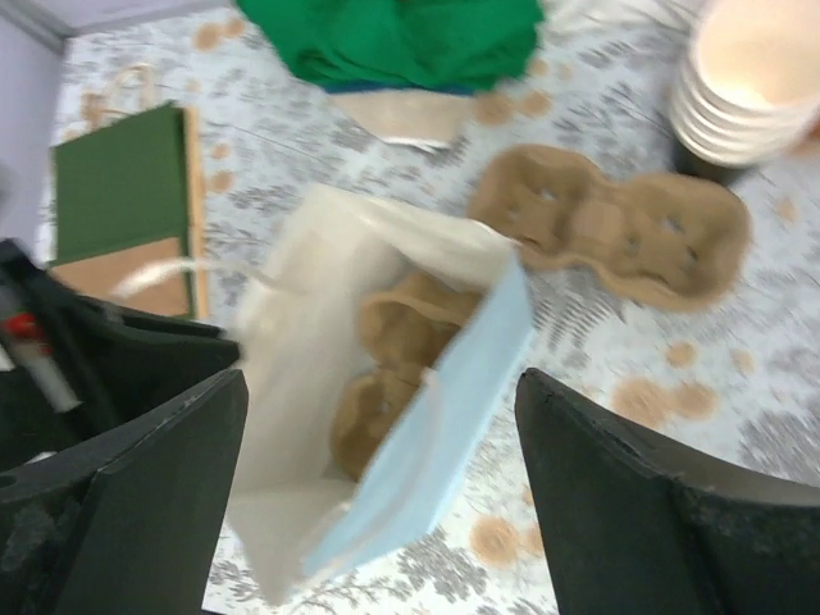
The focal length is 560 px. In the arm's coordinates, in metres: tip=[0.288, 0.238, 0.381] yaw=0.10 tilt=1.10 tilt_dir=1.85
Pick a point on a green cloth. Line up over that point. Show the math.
Green cloth: at (423, 44)
Spot straight below the gripper: (522, 410)
Offset right in the picture ≈ -0.062 m
Offset up in the picture ≈ 0.326 m
Picture right, in the arm's axes = (cos(yaw), sin(yaw)) = (cos(0.10), sin(0.10)) = (0.995, 0.100)
Picture up, in the arm's axes = (-sin(yaw), cos(yaw)) = (-0.100, 0.995)
Move = offset right × picture right + offset up × picture up = -0.062 × (0.995, 0.100) + 0.326 × (-0.100, 0.995) = (-0.094, 0.318) m
Target = tip + move = (0.288, 0.238) + (-0.094, 0.318) = (0.194, 0.556) m
Distance to move = √((-0.094)² + 0.318²) = 0.332 m
Lined up to begin with (within 0.02 m)? 0.332 ≥ 0.02, so no
